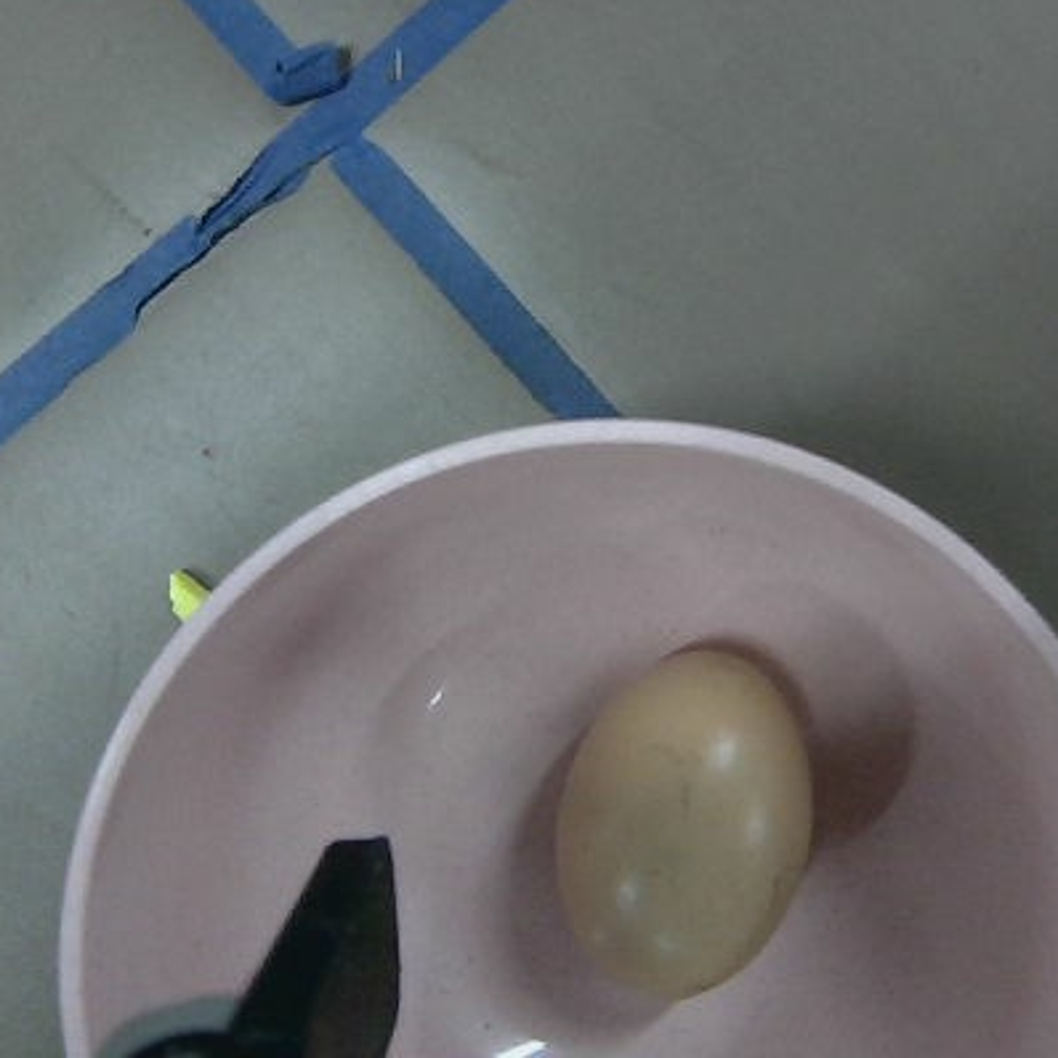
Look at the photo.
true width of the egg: 1.6 in
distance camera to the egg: 7.8 in
